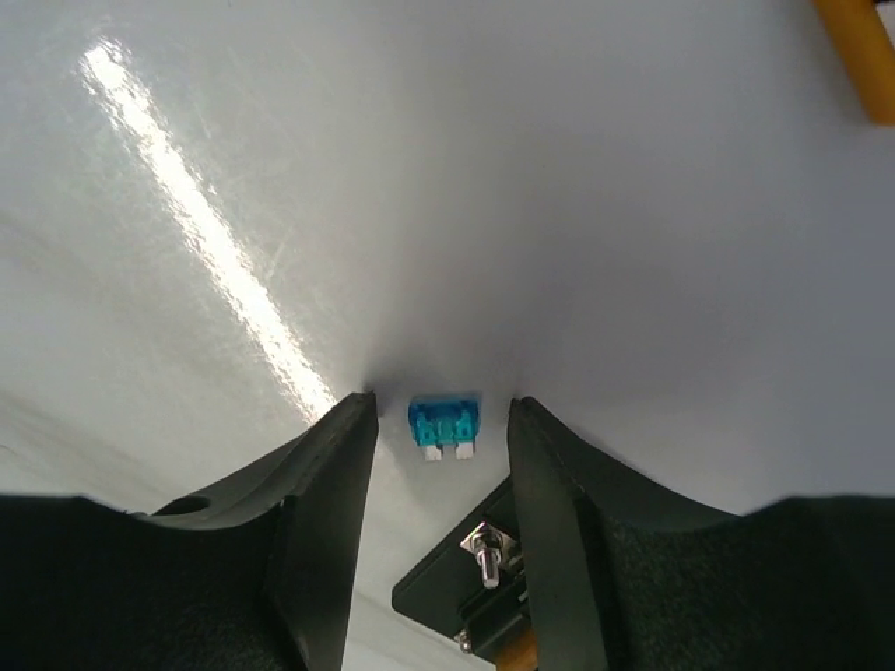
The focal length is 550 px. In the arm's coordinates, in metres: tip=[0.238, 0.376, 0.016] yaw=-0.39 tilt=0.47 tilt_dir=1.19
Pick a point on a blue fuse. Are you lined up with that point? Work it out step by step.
Blue fuse: at (442, 420)
Spot straight below the gripper: (430, 405)
Error right in the image ≈ 0.004 m
Error up in the image ≈ -0.001 m
Image right, in the arm's axes = (cos(yaw), sin(yaw)) = (cos(-0.39), sin(-0.39)) = (0.925, -0.380)
Image up, in the arm's axes = (-sin(yaw), cos(yaw)) = (0.380, 0.925)
Move = error right × image right + error up × image up = 0.004 × (0.925, -0.380) + (-0.001) × (0.380, 0.925) = (0.003, -0.002) m
Goal = tip + move = (0.238, 0.376) + (0.003, -0.002) = (0.241, 0.374) m
Length of the move = √(0.003² + (-0.002)²) = 0.004 m
Lined up (within 0.02 m)? 0.004 < 0.02, so yes
